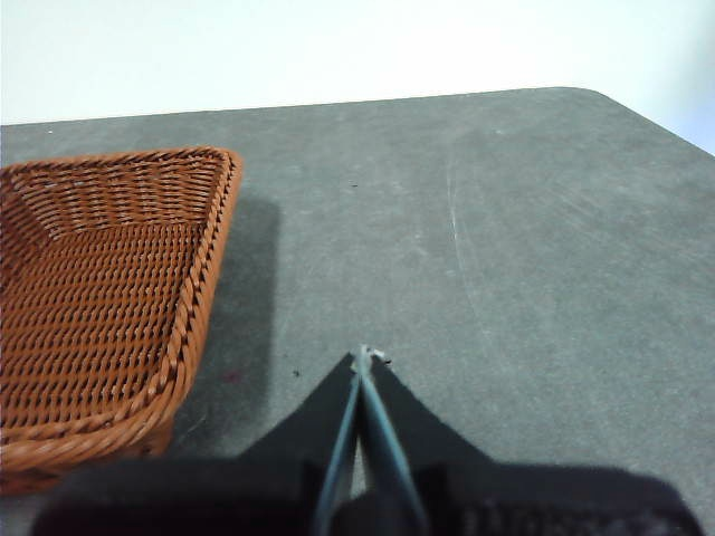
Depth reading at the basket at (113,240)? 39.4 centimeters
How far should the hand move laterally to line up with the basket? 19.6 centimeters to the left
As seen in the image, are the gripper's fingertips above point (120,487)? yes
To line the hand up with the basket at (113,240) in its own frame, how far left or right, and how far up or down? 19.6 centimeters to the left, 5.1 centimeters down
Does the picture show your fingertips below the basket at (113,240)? yes
